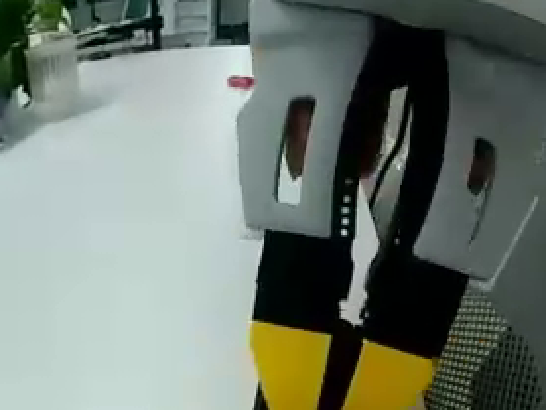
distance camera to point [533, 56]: 85 millimeters.
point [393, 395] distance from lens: 103 millimeters.
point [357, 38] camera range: 97 millimeters.
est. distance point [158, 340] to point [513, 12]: 189 millimeters.
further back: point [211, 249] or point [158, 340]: Point [211, 249].
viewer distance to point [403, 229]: 106 millimeters.
